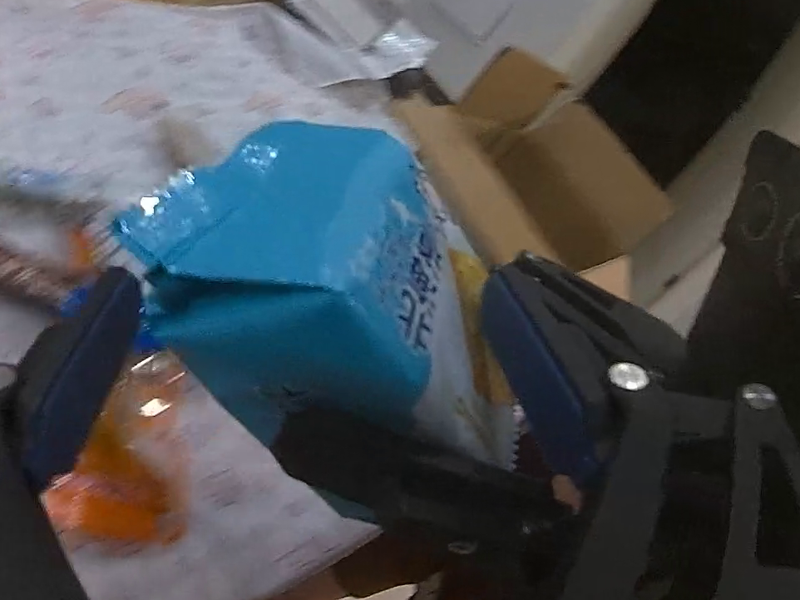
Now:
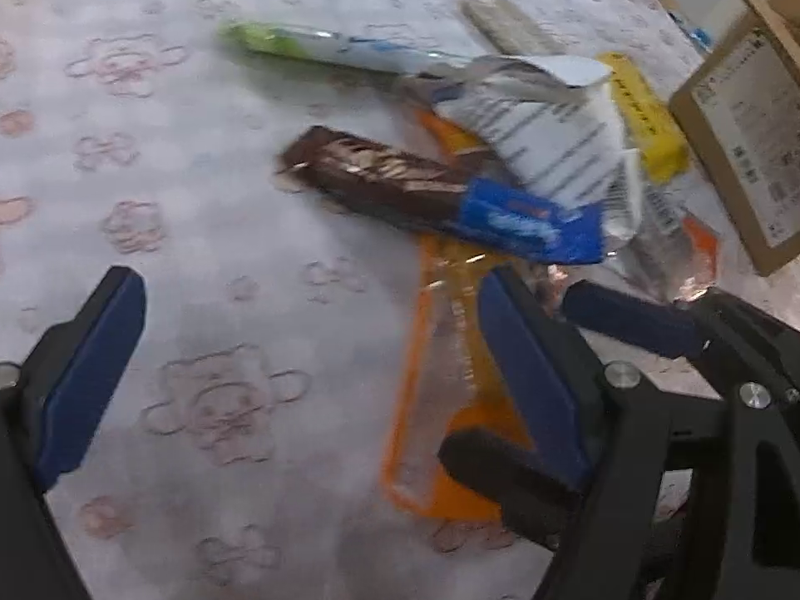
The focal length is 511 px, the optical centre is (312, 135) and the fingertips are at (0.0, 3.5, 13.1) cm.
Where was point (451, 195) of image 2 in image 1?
[54, 298]
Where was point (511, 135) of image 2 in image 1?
[115, 252]
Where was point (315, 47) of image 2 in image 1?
out of view
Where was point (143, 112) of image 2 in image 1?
out of view
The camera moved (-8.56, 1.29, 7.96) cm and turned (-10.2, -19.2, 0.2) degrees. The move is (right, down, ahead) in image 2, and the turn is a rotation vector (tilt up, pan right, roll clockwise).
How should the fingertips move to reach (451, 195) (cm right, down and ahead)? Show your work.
Same point in image 1: (54, 298)
Lens distortion: too large to triangulate
Depth ≈ 16.3 cm
Right of the camera ≈ 4.6 cm
Down from the camera ≈ 2.0 cm
Offset = (right, down, depth) − fingertips = (4.6, 2.0, 16.3) − (0.0, 3.5, 13.1) = (4.6, -1.5, 3.2) cm
Would the fingertips close on that exact spot? no
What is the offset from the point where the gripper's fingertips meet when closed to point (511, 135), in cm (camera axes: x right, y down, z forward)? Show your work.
Same point in image 1: (115, 252)
Lens distortion: too large to triangulate
Depth ≈ 17.6 cm
Right of the camera ≈ 7.2 cm
Down from the camera ≈ 0.0 cm
Offset = (right, down, depth) − fingertips = (7.2, 0.0, 17.6) − (0.0, 3.5, 13.1) = (7.2, -3.5, 4.5) cm
Would the fingertips close on that exact spot? no
